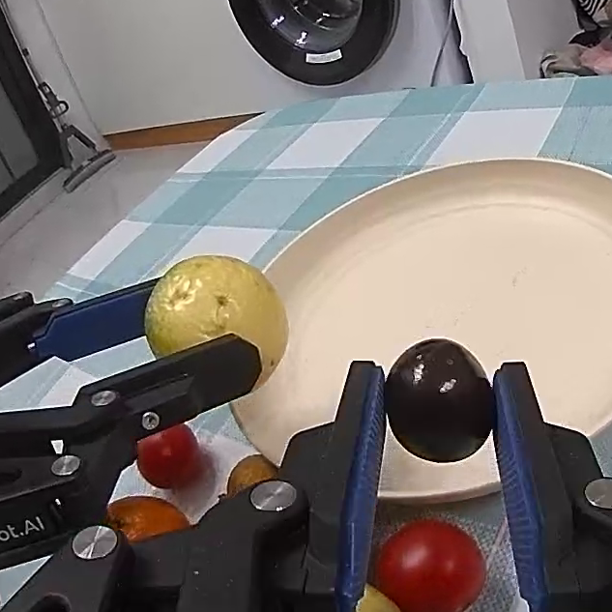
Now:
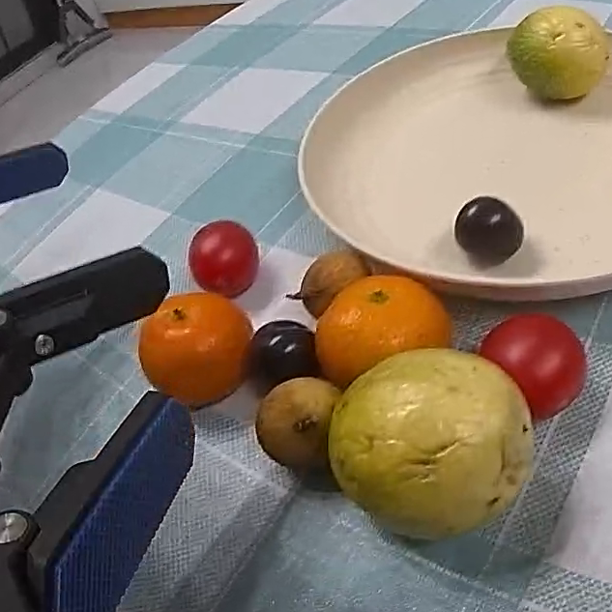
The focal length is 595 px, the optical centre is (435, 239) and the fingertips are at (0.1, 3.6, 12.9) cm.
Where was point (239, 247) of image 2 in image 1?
[177, 444]
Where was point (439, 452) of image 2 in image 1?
out of view
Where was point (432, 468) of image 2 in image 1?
out of view
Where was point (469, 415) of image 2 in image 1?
out of view
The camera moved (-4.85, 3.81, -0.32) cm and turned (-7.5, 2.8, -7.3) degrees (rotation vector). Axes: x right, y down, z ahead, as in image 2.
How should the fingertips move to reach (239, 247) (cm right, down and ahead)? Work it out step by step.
Match in image 1: (177, 444)
Lens distortion: too large to triangulate
Estimated depth ≈ 22.0 cm
Right of the camera ≈ -7.6 cm
Down from the camera ≈ 0.3 cm
Offset = (right, down, depth) - fingertips = (-7.6, 0.3, 22.0) - (0.1, 3.6, 12.9) = (-7.7, -3.3, 9.1) cm
Between the fingers? no
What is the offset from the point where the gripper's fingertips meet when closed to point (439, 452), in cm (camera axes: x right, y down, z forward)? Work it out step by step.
Match in image 1: out of view, so can't triangulate
Estimated depth ≈ 12.2 cm
Right of the camera ≈ 0.1 cm
Down from the camera ≈ 4.6 cm
Offset = (right, down, depth) - fingertips = (0.1, 4.6, 12.2) - (0.1, 3.6, 12.9) = (0.0, 1.0, -0.7) cm
Between the fingers? yes
